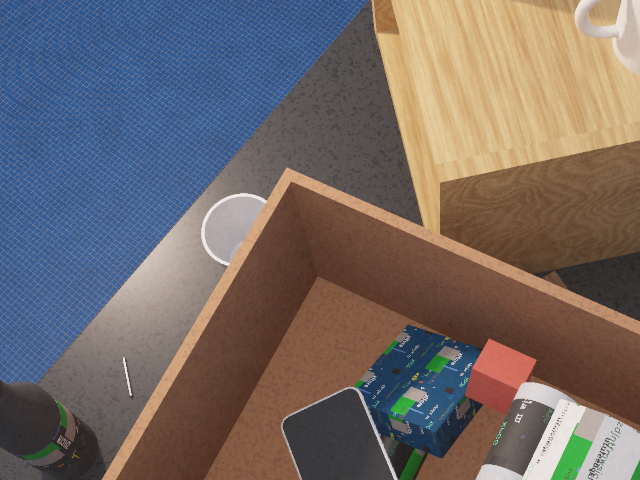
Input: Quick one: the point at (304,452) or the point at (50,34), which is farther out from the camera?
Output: the point at (50,34)
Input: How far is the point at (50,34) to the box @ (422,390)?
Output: 149.9 cm
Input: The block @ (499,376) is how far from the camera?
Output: 88.3 cm
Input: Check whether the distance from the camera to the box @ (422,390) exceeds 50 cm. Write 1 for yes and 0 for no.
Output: 1
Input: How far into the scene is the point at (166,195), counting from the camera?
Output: 200.6 cm
